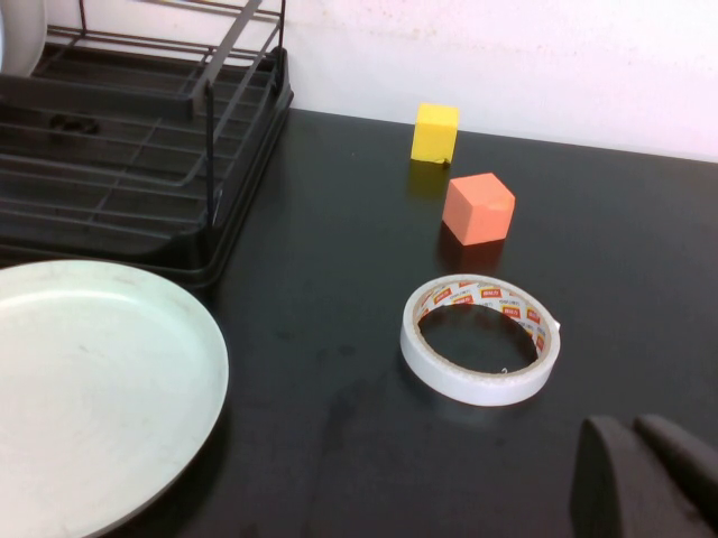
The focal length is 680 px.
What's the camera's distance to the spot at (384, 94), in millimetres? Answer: 672
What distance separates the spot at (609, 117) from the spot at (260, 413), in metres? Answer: 0.48
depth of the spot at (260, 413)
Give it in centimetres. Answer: 38
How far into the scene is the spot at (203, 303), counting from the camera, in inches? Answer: 17
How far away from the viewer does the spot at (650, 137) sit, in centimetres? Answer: 68
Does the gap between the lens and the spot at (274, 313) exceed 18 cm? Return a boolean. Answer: True
